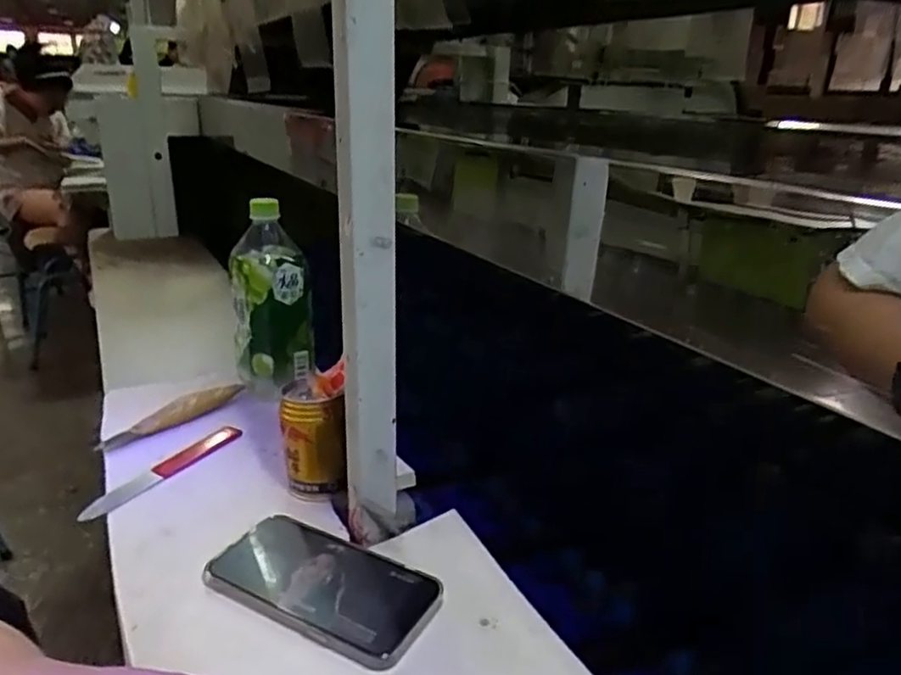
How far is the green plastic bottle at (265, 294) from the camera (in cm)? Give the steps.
Edges: (263, 197), (278, 390)
Physical span parallel to the image plane ≈ 21.6 cm
Apparent span = √((278 - 263)² + (390 - 197)²) = 194 px
Focal length ≈ 670 px
Depth = focal length · physical span / apparent span = 670 · 21.6 / 194 = 74.6 cm
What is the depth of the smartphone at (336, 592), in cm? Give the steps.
Edges: (234, 542), (421, 632)
Physical span parallel to the image plane ≈ 14.8 cm
Apparent span = √((421 - 234)² + (632 - 542)²) = 208 px
Depth = focal length · physical span / apparent span = 670 · 14.8 / 208 = 47.7 cm
